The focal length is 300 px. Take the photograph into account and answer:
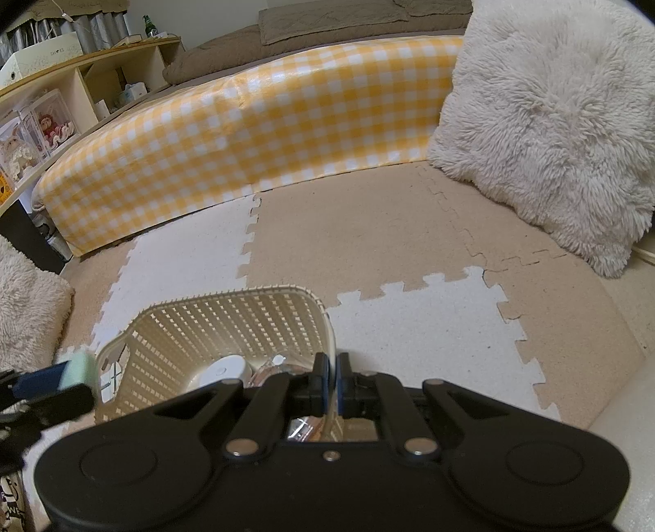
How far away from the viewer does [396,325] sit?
292 millimetres

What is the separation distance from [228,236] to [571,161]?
0.489 meters

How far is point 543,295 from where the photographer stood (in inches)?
10.70

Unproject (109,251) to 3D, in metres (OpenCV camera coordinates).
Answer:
(-0.512, -0.073, 0.555)

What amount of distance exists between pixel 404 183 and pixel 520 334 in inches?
12.00

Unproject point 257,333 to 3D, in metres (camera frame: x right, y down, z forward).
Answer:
(-0.061, 0.039, 0.236)

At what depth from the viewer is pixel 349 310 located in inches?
12.44

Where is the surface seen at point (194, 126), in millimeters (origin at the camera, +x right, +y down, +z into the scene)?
(-224, -254, 407)

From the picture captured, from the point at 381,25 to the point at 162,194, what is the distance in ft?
4.341

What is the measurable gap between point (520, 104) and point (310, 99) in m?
0.298

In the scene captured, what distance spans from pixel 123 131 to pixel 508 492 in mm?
622

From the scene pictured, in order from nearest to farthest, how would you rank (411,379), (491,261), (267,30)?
(411,379)
(491,261)
(267,30)

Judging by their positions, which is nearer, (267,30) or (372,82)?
(372,82)

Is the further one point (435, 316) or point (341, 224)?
point (341, 224)

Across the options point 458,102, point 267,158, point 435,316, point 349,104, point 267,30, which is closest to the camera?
point 435,316

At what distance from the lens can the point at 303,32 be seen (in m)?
1.071

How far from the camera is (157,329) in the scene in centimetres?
25.2

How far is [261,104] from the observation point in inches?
15.55

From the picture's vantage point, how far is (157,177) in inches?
18.47

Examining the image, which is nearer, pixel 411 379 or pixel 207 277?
pixel 411 379

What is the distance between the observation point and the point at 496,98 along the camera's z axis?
296 mm

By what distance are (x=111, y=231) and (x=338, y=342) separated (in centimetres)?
58.0

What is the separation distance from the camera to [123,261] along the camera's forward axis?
50.4 centimetres
